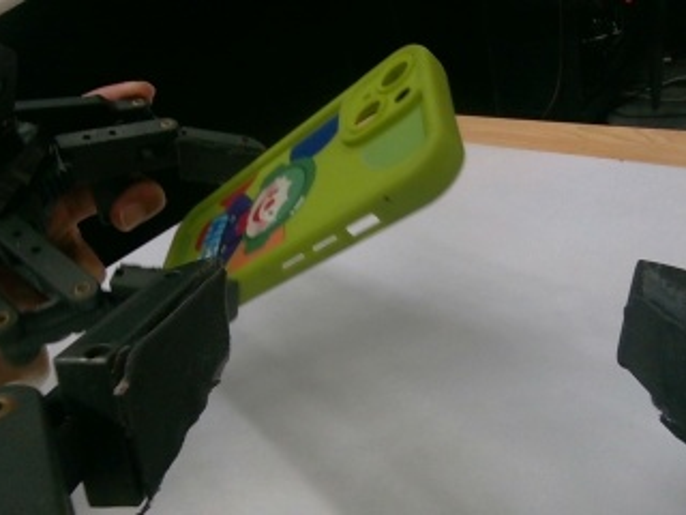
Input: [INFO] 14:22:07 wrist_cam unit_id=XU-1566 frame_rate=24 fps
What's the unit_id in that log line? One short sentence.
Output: The unit_id is XU-1566.
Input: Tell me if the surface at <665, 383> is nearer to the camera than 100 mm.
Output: yes
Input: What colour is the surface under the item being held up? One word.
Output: White
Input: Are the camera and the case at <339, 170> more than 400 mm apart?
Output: no
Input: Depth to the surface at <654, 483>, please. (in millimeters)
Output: 186
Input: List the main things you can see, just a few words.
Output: green phone case, black grippers, hand, white tabletop
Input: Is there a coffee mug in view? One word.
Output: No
